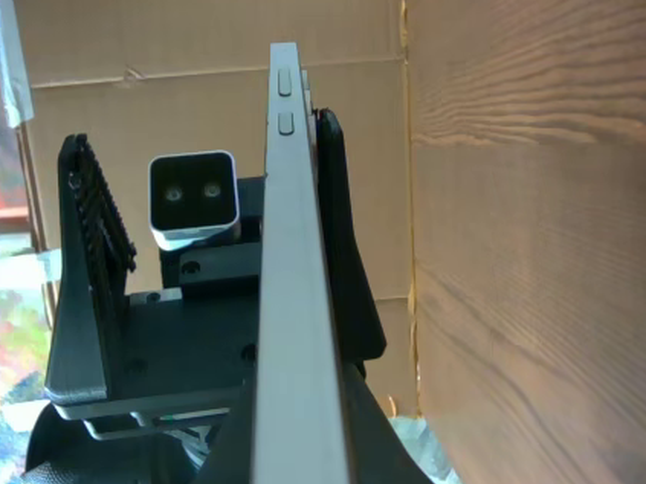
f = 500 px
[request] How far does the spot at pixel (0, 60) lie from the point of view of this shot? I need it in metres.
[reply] 0.701 m
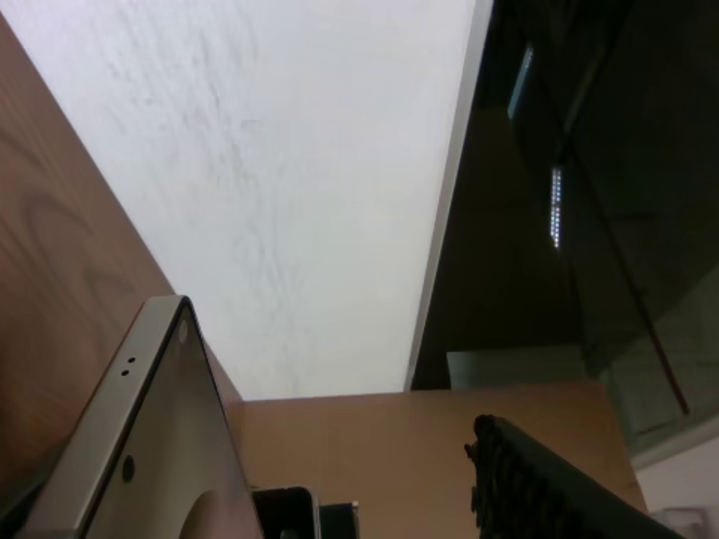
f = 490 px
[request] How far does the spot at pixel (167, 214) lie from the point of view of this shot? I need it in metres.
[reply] 0.550 m
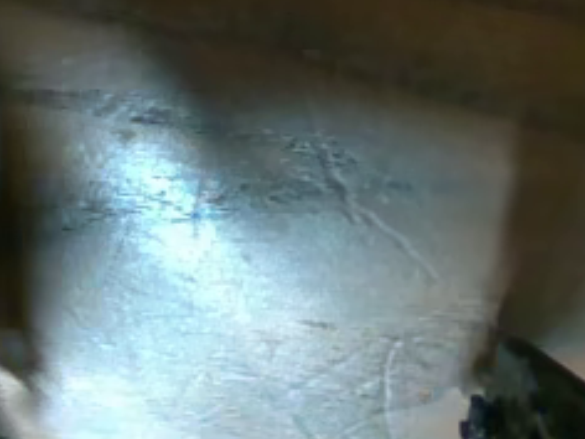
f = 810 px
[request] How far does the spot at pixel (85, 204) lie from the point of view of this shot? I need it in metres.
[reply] 0.089 m
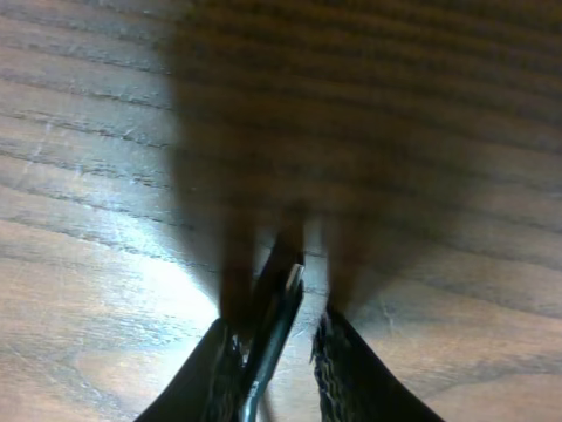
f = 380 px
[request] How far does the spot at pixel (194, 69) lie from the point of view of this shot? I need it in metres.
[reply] 0.067 m
